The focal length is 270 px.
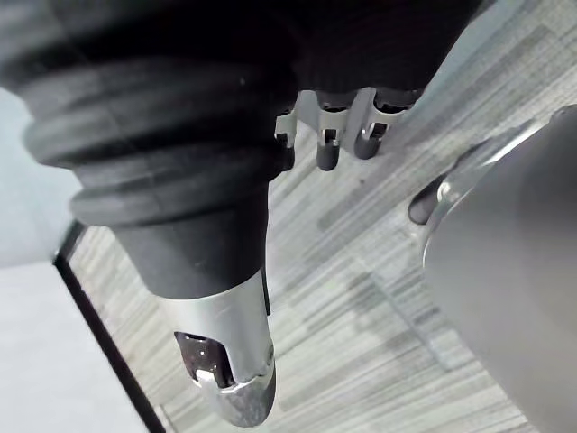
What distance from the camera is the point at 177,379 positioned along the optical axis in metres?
0.929

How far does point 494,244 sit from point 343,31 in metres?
0.078

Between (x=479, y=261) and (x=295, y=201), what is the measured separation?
560 mm

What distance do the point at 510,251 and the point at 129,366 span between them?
129.3cm

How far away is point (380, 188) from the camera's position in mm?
557

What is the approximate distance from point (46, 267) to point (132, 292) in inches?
15.22

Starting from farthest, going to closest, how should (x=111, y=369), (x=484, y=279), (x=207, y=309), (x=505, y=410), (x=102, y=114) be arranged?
(x=111, y=369) > (x=505, y=410) > (x=484, y=279) > (x=207, y=309) > (x=102, y=114)

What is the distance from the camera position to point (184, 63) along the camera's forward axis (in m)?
0.045

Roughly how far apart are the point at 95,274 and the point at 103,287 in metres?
0.069

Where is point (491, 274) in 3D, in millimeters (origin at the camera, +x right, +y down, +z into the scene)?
(68, 15, 89)

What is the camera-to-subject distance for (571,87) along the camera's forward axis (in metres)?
0.414

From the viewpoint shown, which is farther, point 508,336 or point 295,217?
point 295,217

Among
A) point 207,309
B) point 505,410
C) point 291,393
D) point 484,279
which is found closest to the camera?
point 207,309

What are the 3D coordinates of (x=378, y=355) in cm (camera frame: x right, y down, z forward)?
(21.1, 28.2, 59.6)

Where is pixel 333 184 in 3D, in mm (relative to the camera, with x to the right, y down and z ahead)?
(114, -94, 601)

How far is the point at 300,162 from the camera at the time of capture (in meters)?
0.629

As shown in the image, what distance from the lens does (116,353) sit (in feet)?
3.376

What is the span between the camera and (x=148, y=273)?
65 mm

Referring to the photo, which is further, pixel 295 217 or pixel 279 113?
pixel 295 217

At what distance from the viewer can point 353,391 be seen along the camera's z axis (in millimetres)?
632

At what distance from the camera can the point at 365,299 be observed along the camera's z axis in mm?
596

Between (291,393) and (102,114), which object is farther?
(291,393)

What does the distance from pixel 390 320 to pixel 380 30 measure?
60.1 cm
